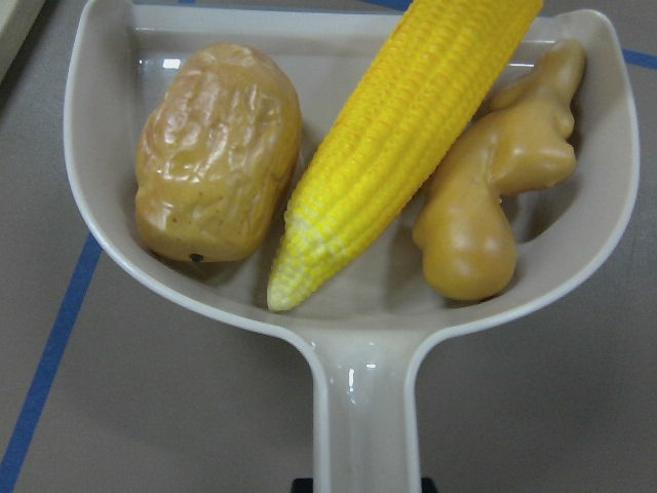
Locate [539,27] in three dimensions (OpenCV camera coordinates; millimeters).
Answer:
(99, -105, 225)

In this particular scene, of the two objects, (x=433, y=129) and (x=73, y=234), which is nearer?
(x=433, y=129)

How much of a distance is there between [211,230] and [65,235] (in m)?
0.126

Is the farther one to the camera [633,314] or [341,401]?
[633,314]

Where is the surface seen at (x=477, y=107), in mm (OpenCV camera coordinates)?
(64, -61, 205)

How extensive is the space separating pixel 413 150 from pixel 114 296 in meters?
0.168

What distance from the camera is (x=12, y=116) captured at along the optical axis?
0.897 ft

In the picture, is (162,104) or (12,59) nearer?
(162,104)

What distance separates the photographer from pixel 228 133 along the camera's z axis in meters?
0.175

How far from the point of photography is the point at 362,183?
190 mm

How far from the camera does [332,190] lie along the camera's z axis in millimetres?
191

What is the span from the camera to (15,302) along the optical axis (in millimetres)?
245

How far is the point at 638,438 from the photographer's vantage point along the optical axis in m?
0.235

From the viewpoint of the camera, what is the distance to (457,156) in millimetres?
204

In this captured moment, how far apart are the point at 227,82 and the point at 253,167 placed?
3.4 cm

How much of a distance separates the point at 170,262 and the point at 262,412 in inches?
3.62

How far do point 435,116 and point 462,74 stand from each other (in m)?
0.020

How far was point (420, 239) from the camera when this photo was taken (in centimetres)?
20.0

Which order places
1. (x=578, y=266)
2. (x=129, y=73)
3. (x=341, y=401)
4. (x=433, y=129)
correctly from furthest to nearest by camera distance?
(x=129, y=73), (x=433, y=129), (x=578, y=266), (x=341, y=401)

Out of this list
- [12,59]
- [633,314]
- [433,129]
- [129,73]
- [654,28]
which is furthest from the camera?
[654,28]

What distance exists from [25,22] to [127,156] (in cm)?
15.2

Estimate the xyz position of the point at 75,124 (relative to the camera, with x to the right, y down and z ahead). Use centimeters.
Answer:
(-9.4, -4.6, 17.7)

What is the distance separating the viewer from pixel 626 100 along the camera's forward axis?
0.195 meters
